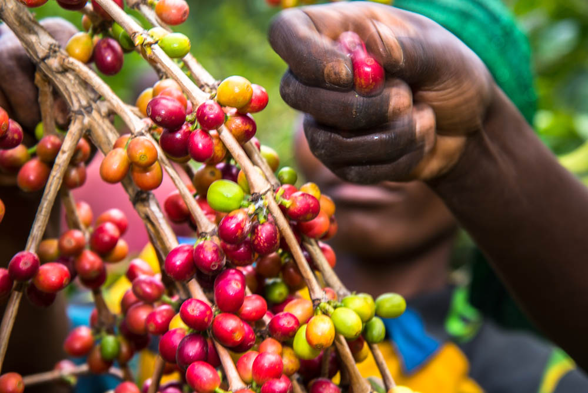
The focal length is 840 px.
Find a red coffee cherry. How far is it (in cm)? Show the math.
Location: (191, 350)
Opposite edges: (177, 365), (203, 337)
Apparent size = sqrt((203 - 177)**2 + (365 - 337)**2) = 38 px
Real size ~ 1.5 cm
Distance = focal length * real size / apparent size = 840 * 1.5 / 38 = 33.2 cm
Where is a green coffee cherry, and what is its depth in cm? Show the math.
Location: (224, 196)
Opposite edges: (206, 194), (242, 197)
Apparent size = sqrt((242 - 206)**2 + (197 - 194)**2) = 36 px
Real size ~ 1.4 cm
Distance = focal length * real size / apparent size = 840 * 1.4 / 36 = 32.7 cm
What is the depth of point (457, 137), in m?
0.431
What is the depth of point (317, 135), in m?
0.372
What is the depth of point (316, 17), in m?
0.353
